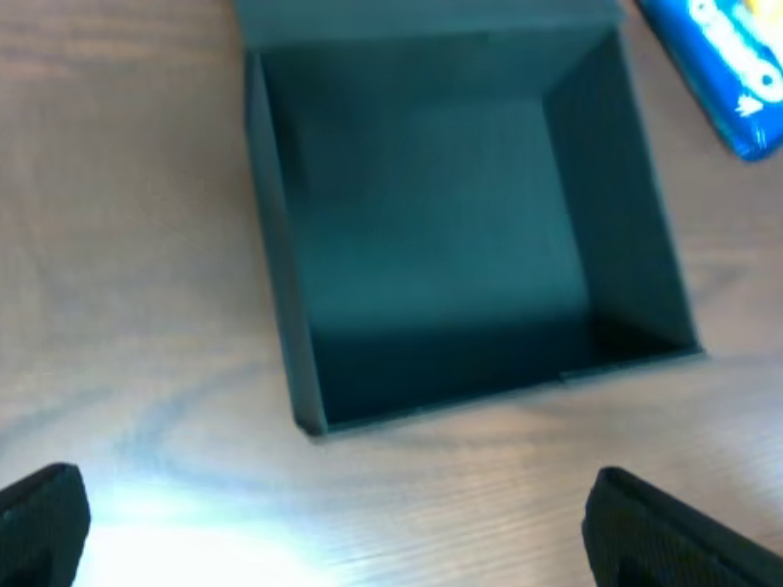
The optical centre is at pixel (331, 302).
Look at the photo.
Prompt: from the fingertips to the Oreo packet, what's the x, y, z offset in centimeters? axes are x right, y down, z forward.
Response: (26.7, -17.3, 25.2)

